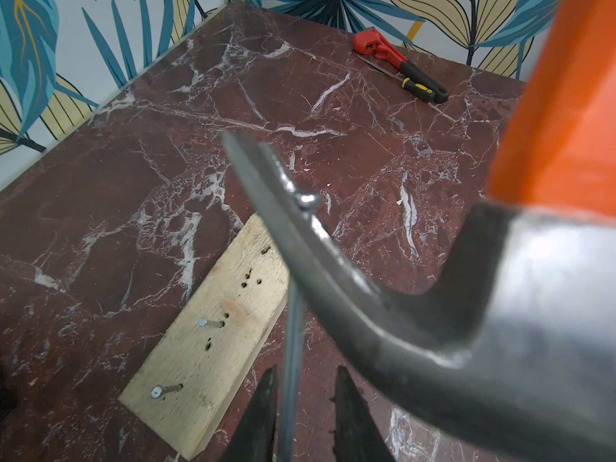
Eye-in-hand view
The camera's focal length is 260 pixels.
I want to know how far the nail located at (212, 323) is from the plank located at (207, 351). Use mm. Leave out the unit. 22
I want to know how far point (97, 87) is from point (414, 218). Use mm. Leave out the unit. 571
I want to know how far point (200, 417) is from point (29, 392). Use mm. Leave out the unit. 188
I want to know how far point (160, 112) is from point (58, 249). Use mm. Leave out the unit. 243
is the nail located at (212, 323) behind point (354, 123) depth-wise no
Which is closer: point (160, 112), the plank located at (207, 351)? plank located at (207, 351)
